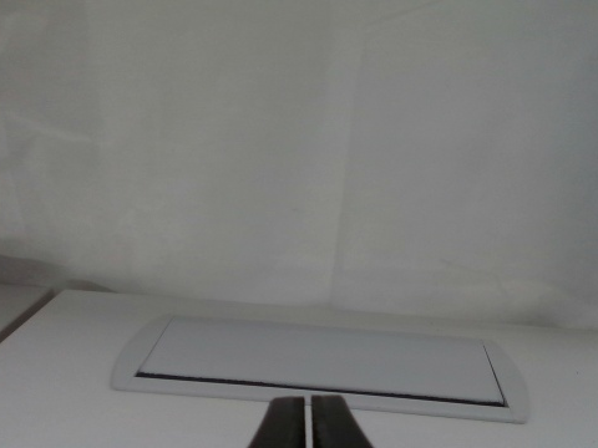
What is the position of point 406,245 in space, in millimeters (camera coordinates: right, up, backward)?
(106, -21, -549)

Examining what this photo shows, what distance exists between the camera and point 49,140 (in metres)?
0.551

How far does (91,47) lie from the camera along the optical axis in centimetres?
50.8

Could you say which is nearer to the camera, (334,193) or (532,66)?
(532,66)

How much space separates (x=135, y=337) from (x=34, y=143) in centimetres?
21.1

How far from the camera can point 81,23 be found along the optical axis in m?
0.499

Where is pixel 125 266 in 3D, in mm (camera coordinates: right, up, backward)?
(-181, -45, -601)

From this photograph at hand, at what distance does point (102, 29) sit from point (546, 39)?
0.375 m

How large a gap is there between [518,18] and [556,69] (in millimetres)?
54

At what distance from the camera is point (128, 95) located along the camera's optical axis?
0.521 metres

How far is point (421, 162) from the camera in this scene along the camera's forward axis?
511mm

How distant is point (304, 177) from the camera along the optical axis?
1.741 ft

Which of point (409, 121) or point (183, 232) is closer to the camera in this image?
point (409, 121)

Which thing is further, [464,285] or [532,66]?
[464,285]

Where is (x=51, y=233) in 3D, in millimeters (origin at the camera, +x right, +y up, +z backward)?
(-253, -10, -597)

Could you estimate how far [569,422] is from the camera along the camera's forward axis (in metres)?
0.416

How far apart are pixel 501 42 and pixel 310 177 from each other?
20.1 centimetres

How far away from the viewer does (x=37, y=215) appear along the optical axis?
1.936ft

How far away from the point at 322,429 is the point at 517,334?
1.666 feet

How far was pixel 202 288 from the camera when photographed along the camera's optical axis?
597 millimetres

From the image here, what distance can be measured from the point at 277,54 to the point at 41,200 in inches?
11.20
